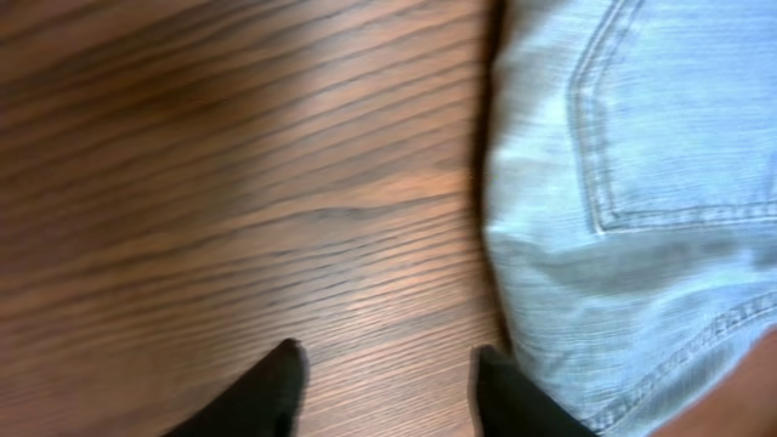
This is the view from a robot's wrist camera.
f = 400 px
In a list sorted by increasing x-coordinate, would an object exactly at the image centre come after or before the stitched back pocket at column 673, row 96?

before

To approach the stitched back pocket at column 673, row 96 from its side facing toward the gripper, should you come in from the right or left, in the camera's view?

left

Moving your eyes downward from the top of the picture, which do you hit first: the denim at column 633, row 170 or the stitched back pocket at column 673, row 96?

the stitched back pocket

